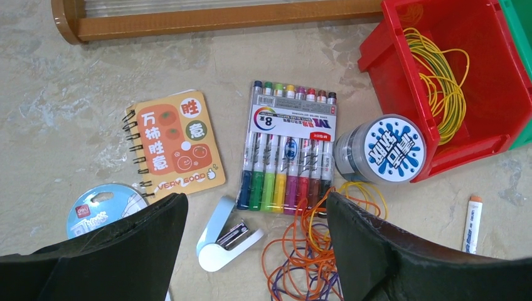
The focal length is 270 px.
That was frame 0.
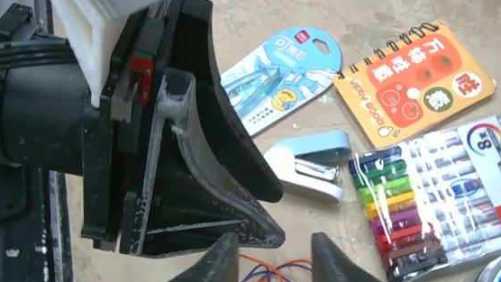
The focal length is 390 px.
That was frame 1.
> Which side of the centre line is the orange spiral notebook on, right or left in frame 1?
right
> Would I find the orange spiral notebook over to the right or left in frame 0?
left
